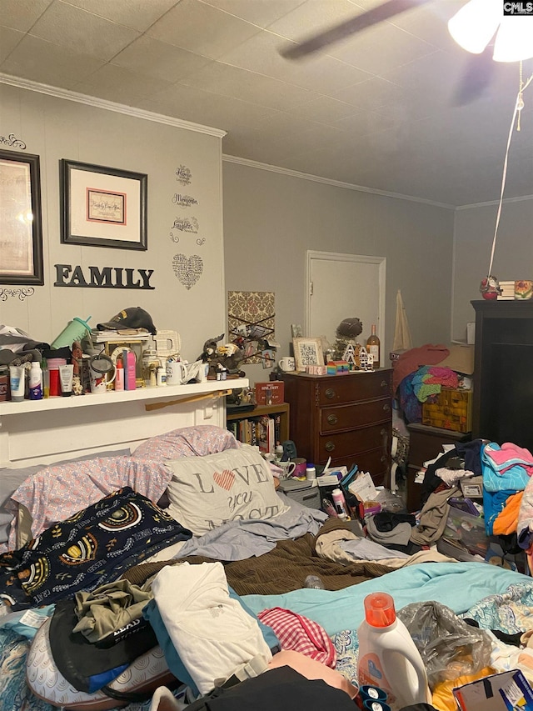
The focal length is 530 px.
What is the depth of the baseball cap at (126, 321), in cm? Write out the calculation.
Edge pixels: (96, 326), (156, 331)
Real size ≈ 30.9 cm
Size in pixels = √((156 - 96)² + (331 - 326)²) = 60 px
Depth = focal length × real size / size in pixels = 530 × 30.9 / 60 = 272.9 cm
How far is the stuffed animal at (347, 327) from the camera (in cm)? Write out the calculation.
Edge pixels: (336, 329), (362, 329)
Real size ≈ 22.1 cm
Size in pixels = 362 - 336 = 26 px
Depth = focal length × real size / size in pixels = 530 × 22.1 / 26 = 450.5 cm
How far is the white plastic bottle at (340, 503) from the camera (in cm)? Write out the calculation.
Edge pixels: (336, 488), (344, 518)
Real size ≈ 19.3 cm
Size in pixels = √((344 - 336)² + (518 - 488)²) = 31 px
Depth = focal length × real size / size in pixels = 530 × 19.3 / 31 = 330.0 cm
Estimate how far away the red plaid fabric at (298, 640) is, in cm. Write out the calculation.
Edge pixels: (258, 618), (334, 646)
Real size ≈ 22.9 cm
Size in pixels = √((334 - 258)² + (646 - 618)²) = 81 px
Depth = focal length × real size / size in pixels = 530 × 22.9 / 81 = 149.8 cm
